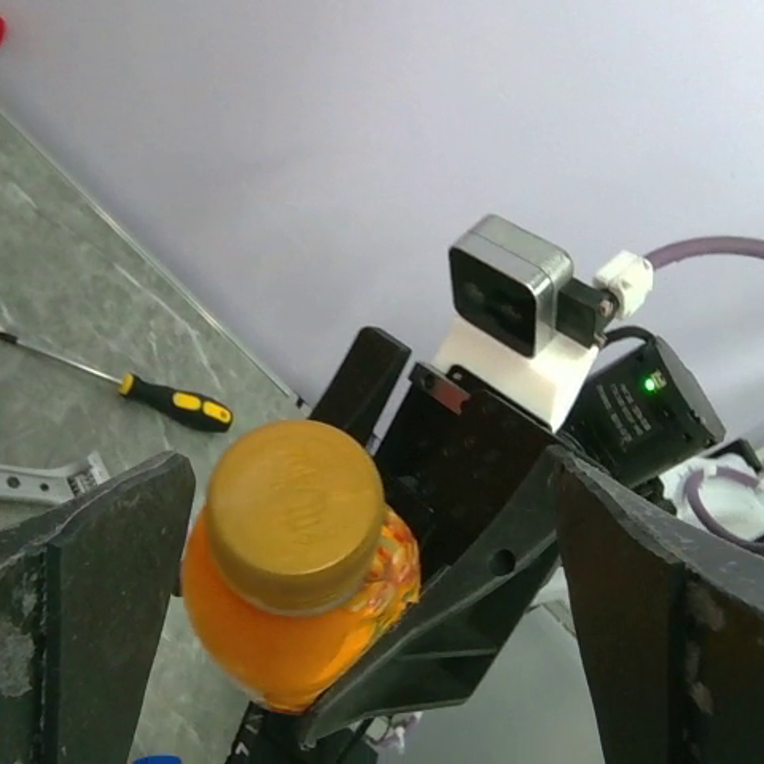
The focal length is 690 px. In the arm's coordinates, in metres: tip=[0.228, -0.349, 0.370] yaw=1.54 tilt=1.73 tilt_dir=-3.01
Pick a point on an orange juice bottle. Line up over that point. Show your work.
Orange juice bottle: pixel (298, 576)
Spot straight below the gripper: (340, 488)
Gap right in the image ~ 0.001 m
Gap up in the image ~ -0.018 m
Image right, in the arm's axes = (cos(yaw), sin(yaw)) = (cos(1.54), sin(1.54)) = (0.031, 1.000)
Image up, in the arm's axes = (-sin(yaw), cos(yaw)) = (-1.000, 0.031)
Move = gap right * image right + gap up * image up = 0.001 * (0.031, 1.000) + (-0.018) * (-1.000, 0.031) = (0.018, 0.000) m
New position = tip + move = (0.228, -0.349) + (0.018, 0.000) = (0.246, -0.349) m
Distance to move = sqrt(0.018**2 + 0.000**2) = 0.018 m
Already lined up (within 0.02 m)? 0.018 < 0.02, so yes
